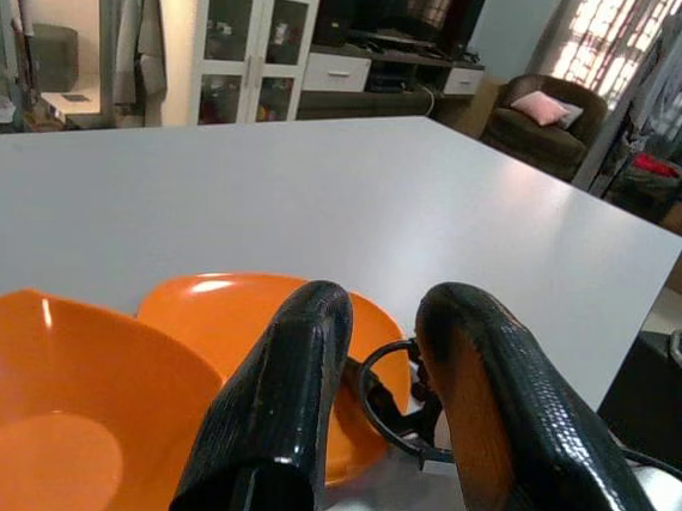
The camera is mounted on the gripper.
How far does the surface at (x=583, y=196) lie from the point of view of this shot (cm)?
102.5cm

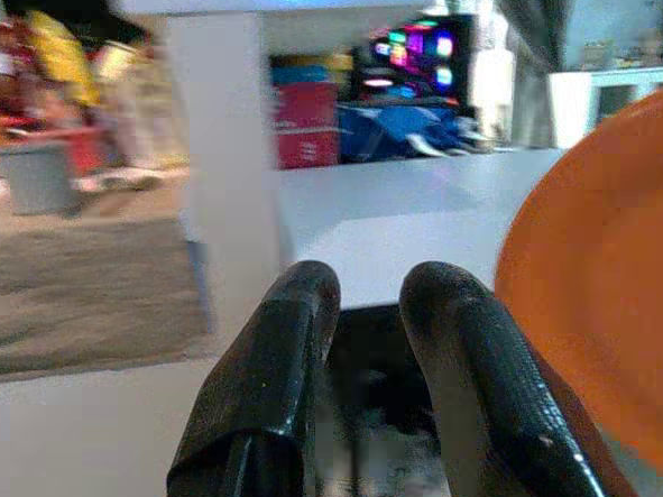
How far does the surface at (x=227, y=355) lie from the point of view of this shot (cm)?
7.1cm

